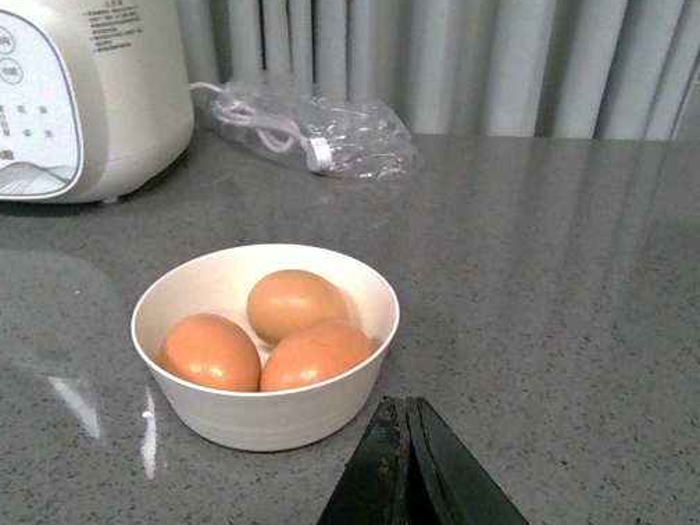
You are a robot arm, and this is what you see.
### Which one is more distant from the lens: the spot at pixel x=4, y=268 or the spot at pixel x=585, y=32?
Of the spot at pixel x=4, y=268 and the spot at pixel x=585, y=32, the camera is farther from the spot at pixel x=585, y=32.

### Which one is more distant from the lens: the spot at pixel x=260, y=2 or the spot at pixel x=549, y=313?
Of the spot at pixel x=260, y=2 and the spot at pixel x=549, y=313, the camera is farther from the spot at pixel x=260, y=2.

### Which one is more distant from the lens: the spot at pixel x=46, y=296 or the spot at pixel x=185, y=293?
Of the spot at pixel x=46, y=296 and the spot at pixel x=185, y=293, the camera is farther from the spot at pixel x=46, y=296.

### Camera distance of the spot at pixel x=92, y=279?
The spot at pixel x=92, y=279 is at a depth of 35.6 cm.

